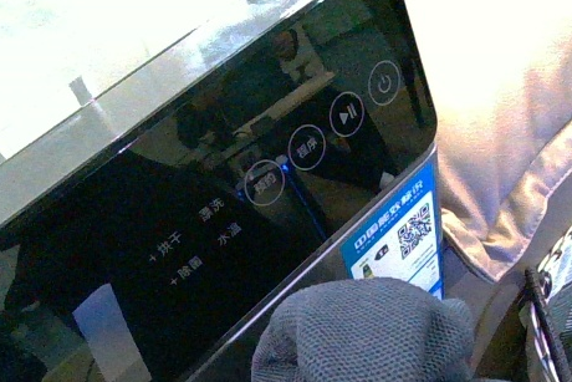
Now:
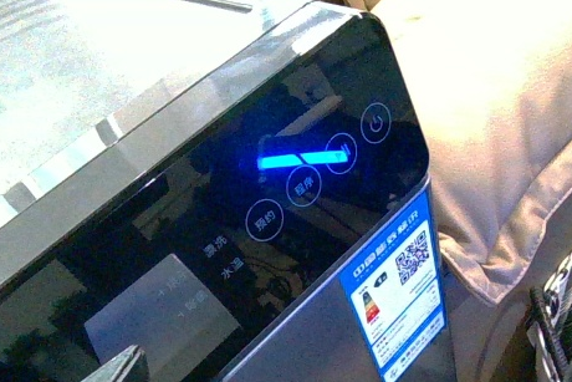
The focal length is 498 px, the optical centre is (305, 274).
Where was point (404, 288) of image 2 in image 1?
[405, 262]
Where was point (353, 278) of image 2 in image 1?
[354, 249]
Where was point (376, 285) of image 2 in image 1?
[377, 258]
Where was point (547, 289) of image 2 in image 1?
[541, 269]
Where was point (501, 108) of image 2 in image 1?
[507, 79]
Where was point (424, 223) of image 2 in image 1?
[428, 194]
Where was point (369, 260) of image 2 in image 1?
[371, 231]
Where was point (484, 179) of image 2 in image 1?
[487, 153]
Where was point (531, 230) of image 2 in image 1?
[532, 207]
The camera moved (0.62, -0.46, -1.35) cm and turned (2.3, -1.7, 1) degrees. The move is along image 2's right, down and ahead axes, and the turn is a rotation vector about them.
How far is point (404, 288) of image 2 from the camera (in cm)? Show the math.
Match in image 1: (405, 262)
Lens distortion: small
Without the rotation = (405, 262) rotated by (-2.3, 1.7, -1) degrees = (420, 280)
Disparity in x = 420 − 404 = 16 px
Pixels from centre = 420 − 305 = 115 px
Depth = (focal length × move right − pixels from centre × move ahead) ÷ disparity = (498 × 0.62 − 115 × (-1.35)) ÷ 16 = (308.76 − (-155.25)) ÷ 16 = 464.01 ÷ 16 = 29.0 cm
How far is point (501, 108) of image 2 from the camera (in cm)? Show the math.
Match in image 1: (507, 79)
Lens distortion: small
Without the rotation = (507, 79) rotated by (-2.3, 1.7, -1) degrees = (518, 96)
Disparity in x = 518 − 501 = 17 px
Pixels from centre = 518 − 305 = 213 px
Depth = (focal length × move right − pixels from centre × move ahead) ÷ disparity = (498 × 0.62 − 213 × (-1.35)) ÷ 17 = (308.76 − (-287.55)) ÷ 17 = 596.31 ÷ 17 = 35.1 cm
